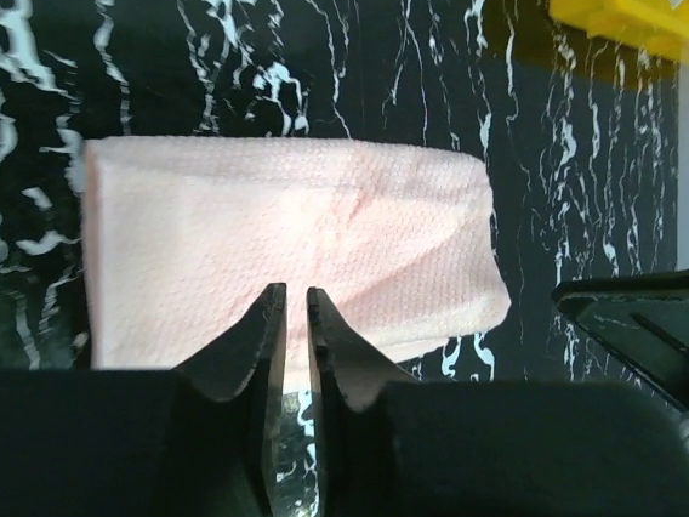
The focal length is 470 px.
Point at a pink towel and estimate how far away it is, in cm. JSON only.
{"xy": [199, 221], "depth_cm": 21.7}
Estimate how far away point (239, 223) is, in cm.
23.2
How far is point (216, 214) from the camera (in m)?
0.22
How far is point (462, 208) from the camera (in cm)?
31.2
